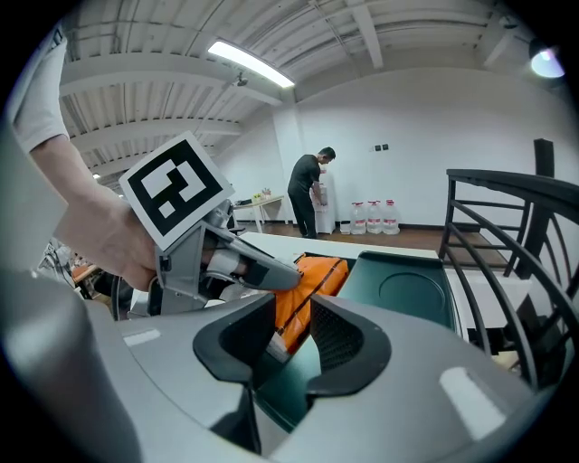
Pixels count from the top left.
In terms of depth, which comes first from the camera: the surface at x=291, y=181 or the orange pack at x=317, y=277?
The orange pack at x=317, y=277 is nearer.
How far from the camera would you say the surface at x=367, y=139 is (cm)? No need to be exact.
It's about 177 centimetres away.
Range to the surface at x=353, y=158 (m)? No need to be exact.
It's about 2.01 metres away.
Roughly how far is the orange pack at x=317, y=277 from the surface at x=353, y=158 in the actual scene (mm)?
About 2427 millimetres apart.
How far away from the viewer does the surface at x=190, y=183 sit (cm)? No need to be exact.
Maybe 9 centimetres.
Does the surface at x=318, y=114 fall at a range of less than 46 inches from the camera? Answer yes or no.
No.
